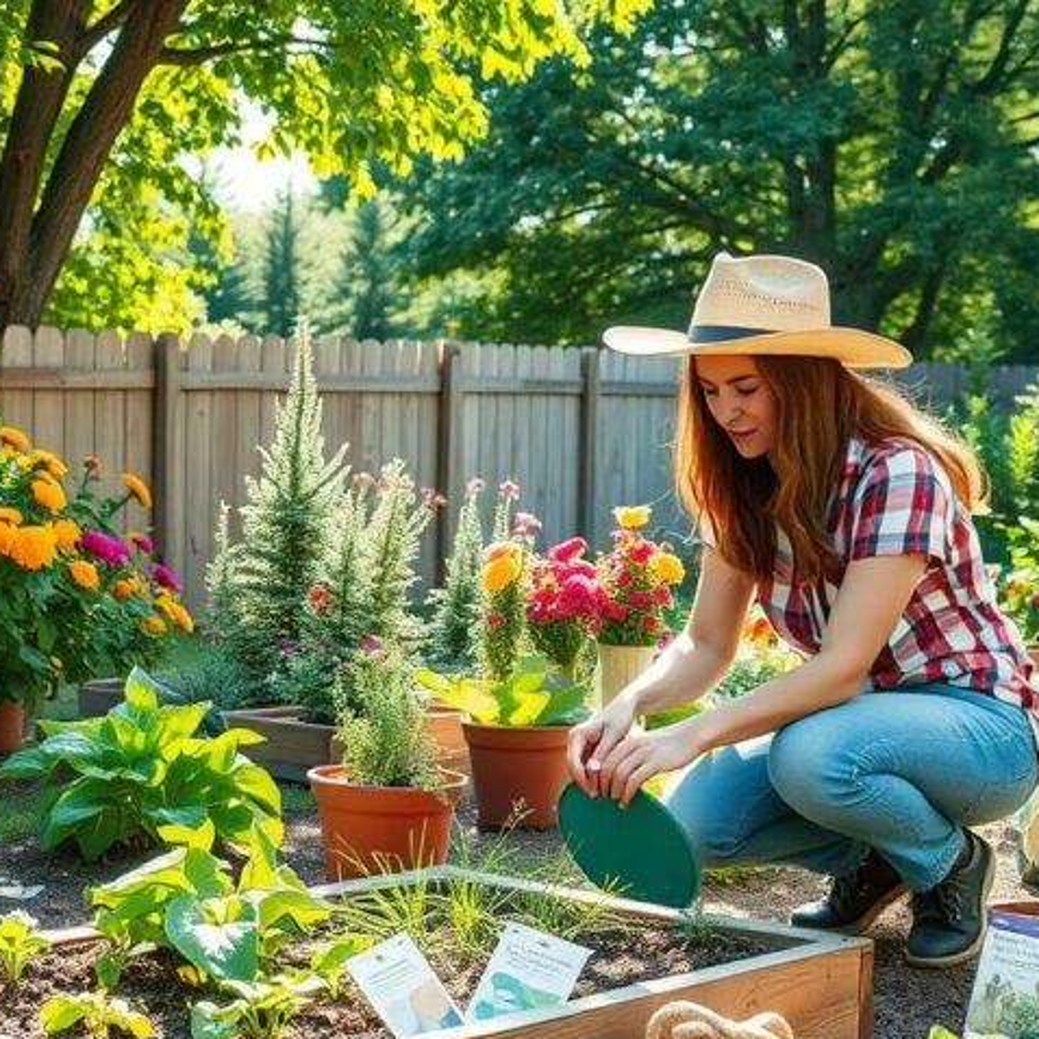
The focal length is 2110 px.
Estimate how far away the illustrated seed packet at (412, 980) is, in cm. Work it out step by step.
Edge pixels: (375, 944), (435, 1032)
True size ≈ 14.1 cm
Apparent size = sqrt((435 - 375)^2 + (1032 - 944)^2) = 107 px
Distance = focal length * true size / apparent size = 2110 * 14.1 / 107 = 278.0 cm
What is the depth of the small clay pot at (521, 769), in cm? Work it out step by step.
Edge pixels: (514, 726), (514, 830)
True size ≈ 25.5 cm
Apparent size = 830 - 726 = 104 px
Distance = focal length * true size / apparent size = 2110 * 25.5 / 104 = 517.4 cm
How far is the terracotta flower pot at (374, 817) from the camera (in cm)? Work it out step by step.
Edge pixels: (312, 792), (459, 792)
True size ≈ 30.6 cm
Apparent size = 459 - 312 = 147 px
Distance = focal length * true size / apparent size = 2110 * 30.6 / 147 = 439.2 cm
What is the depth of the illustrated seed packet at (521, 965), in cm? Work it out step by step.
Edge pixels: (519, 923), (473, 1022)
True size ≈ 15.1 cm
Apparent size = sqrt((519 - 473)^2 + (1022 - 923)^2) = 109 px
Distance = focal length * true size / apparent size = 2110 * 15.1 / 109 = 292.3 cm
